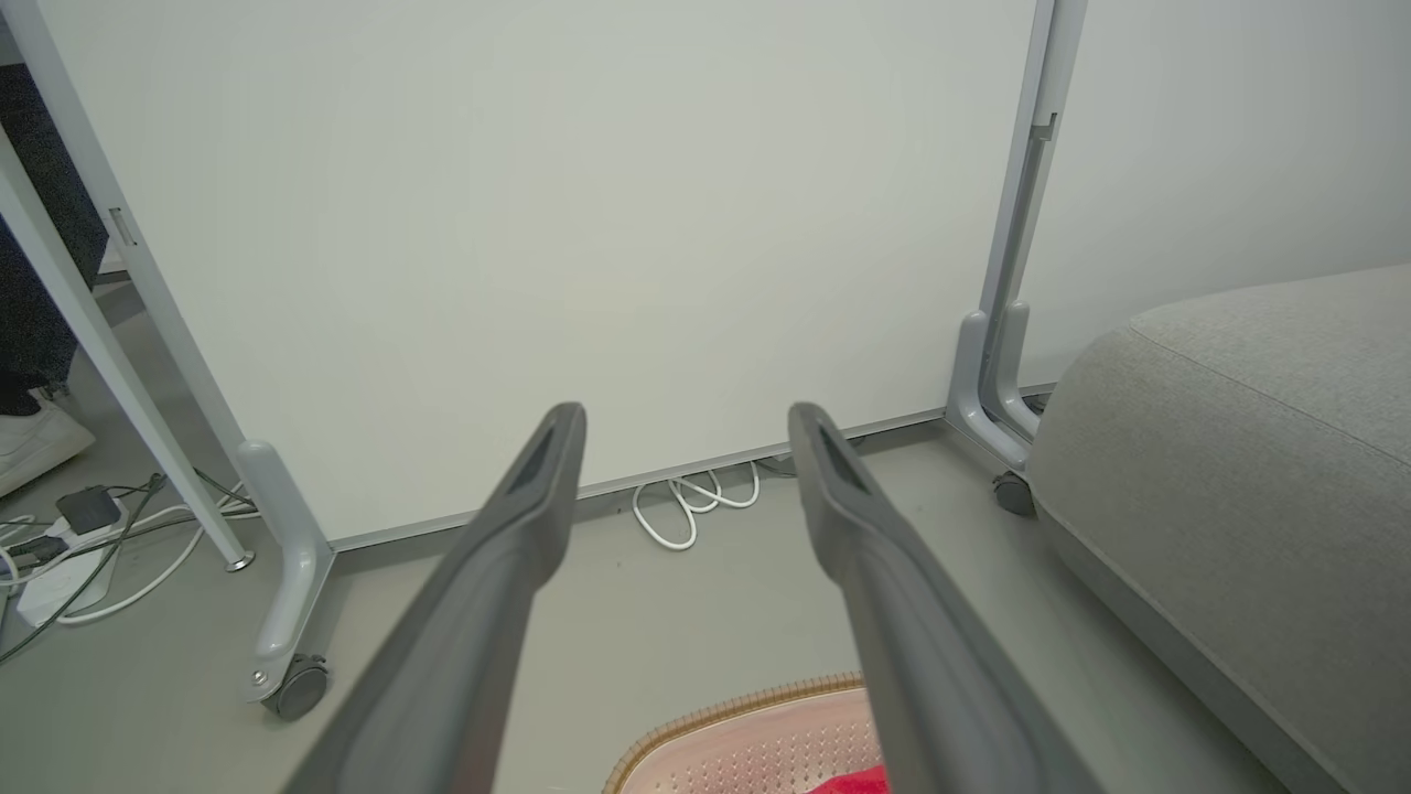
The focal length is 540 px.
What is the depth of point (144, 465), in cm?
98.6
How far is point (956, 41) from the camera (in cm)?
59.3
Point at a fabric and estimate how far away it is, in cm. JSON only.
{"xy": [1221, 470], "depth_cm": 41.6}
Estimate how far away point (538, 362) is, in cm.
64.4
